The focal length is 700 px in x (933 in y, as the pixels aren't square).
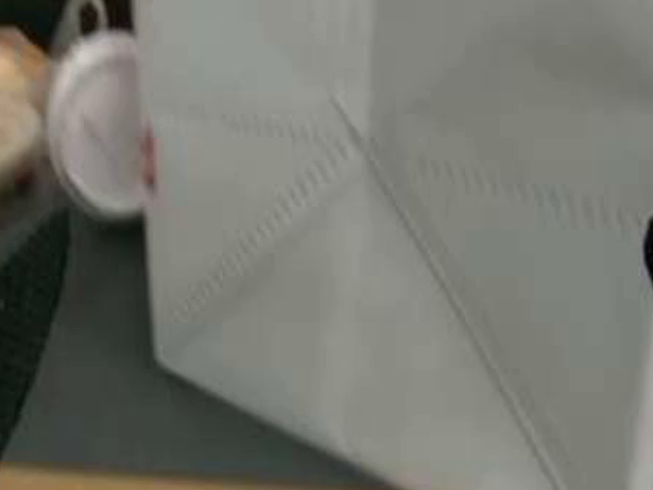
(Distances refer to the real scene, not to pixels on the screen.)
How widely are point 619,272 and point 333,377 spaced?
10.7 cm

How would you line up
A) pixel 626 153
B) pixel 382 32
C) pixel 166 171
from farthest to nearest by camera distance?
pixel 166 171, pixel 382 32, pixel 626 153

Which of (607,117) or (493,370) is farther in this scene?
(493,370)

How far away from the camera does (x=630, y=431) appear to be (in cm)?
19.8

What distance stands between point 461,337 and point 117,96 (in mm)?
260

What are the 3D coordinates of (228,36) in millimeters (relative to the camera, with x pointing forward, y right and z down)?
(246, -35, -55)

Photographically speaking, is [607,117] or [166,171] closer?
[607,117]

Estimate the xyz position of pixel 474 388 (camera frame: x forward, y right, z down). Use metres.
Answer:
(0.227, 0.046, 0.034)

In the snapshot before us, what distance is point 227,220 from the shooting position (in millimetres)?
267

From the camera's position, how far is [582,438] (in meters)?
0.208

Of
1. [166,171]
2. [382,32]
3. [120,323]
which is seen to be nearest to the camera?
[382,32]

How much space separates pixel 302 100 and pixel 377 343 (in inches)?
2.66

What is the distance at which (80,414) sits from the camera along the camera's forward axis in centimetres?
28.9

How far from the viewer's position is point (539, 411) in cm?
21.4

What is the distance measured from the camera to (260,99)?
0.246 meters

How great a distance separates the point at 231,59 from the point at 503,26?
99 millimetres

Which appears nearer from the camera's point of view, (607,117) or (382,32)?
(607,117)

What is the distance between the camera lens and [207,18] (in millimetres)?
248

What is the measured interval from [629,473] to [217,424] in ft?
0.501

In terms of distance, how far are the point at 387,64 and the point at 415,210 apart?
0.117ft

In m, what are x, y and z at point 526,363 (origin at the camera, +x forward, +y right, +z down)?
(0.214, 0.059, 0.026)

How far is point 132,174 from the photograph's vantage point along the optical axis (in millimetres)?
410

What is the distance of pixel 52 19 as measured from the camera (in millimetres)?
731
